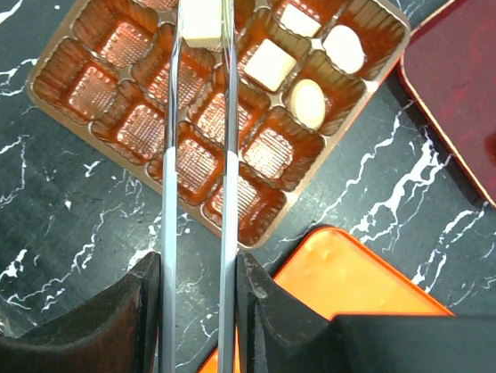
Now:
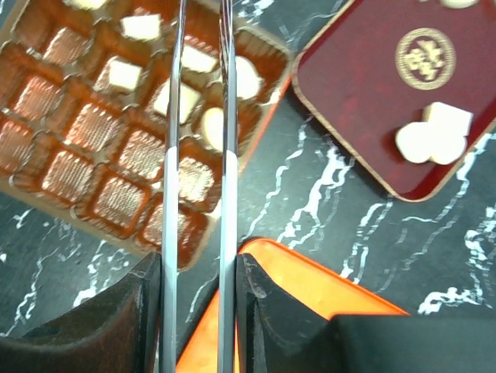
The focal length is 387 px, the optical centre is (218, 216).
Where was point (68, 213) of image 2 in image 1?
[141, 169]
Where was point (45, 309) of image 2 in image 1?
[102, 262]
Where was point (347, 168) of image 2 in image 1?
[440, 166]
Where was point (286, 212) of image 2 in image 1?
[363, 204]
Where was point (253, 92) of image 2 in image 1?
[355, 67]
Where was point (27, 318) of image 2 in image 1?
[83, 268]
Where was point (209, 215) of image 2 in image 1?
[286, 194]
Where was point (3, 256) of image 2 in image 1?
[68, 203]
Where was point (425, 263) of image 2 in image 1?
out of view
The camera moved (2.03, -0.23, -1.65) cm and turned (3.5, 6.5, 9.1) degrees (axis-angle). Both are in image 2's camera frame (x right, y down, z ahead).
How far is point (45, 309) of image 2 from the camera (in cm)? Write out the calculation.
Match in image 1: (102, 262)
Lens distortion: small
Without the rotation = (102, 262) rotated by (-3.5, -6.5, -9.1) degrees = (62, 311)
Parallax in x = 62 − 45 = 17 px
Pixels from centre = 62 − 218 = -156 px
Depth = (focal length × move right − pixels from centre × move ahead) ÷ parallax = (387 × 2.03 − (-156) × (-1.65)) ÷ 17 = (785.61 − 257.4) ÷ 17 = 528.21 ÷ 17 = 31.1 cm
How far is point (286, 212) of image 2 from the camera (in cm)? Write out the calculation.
Match in image 1: (363, 204)
Lens distortion: small
Without the rotation = (363, 204) rotated by (-3.5, -6.5, -9.1) degrees = (313, 209)
Parallax in x = 313 − 286 = 27 px
Pixels from centre = 313 − 218 = 95 px
Depth = (focal length × move right − pixels from centre × move ahead) ÷ parallax = (387 × 2.03 − 95 × (-1.65)) ÷ 27 = (785.61 − (-156.75)) ÷ 27 = 942.36 ÷ 27 = 34.9 cm
